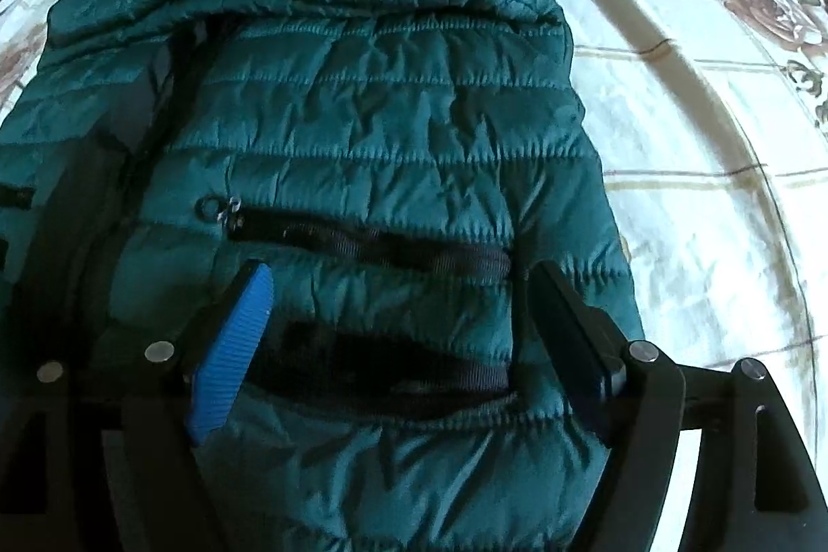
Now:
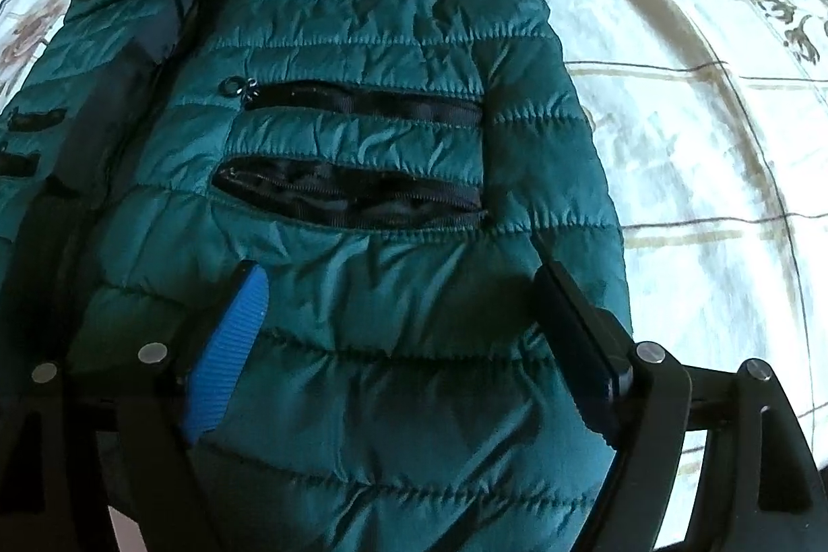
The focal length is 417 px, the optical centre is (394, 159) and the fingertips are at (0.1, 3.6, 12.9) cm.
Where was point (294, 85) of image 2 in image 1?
[285, 219]
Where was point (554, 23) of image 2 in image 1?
[586, 119]
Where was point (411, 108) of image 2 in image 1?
[429, 258]
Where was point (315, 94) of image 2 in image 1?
[312, 237]
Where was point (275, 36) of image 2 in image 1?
[262, 137]
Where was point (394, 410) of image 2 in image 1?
out of view
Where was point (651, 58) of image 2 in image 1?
[688, 162]
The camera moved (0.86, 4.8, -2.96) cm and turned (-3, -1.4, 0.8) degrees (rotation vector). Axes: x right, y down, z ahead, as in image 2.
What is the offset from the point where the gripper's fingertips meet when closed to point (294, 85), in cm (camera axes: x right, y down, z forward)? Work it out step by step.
Match in image 1: (285, 219)
Lens distortion: small
With the camera's turn undone = (285, 219) rotated by (3, 1.4, -0.8) degrees = (297, 198)
Parallax in y = 198 - 85 = 113 px
Pixels from centre = 198 - 159 = 39 px
Depth = (focal length · move down - pixels from centre · move ahead) / parallax = (417 · 4.8 - 39 · (-2.96)) / 113 = (2001.6 - (-115.44)) / 113 = 2117.04 / 113 = 18.7 cm
Right of the camera ≈ -4.7 cm
Down from the camera ≈ -3.4 cm
Offset = (right, down, depth) - fingertips = (-4.7, -3.4, 18.7) - (0.1, 3.6, 12.9) = (-4.8, -7.0, 5.8) cm
Is that point where the fingertips would close? no
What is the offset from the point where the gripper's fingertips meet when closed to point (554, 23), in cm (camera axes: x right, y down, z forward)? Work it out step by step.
Match in image 1: (586, 119)
Lens distortion: too large to triangulate
Depth ≈ 22.7 cm
Right of the camera ≈ 9.6 cm
Down from the camera ≈ -8.2 cm
Offset = (right, down, depth) - fingertips = (9.6, -8.2, 22.7) - (0.1, 3.6, 12.9) = (9.5, -11.8, 9.8) cm
Is that point where the fingertips would close? no
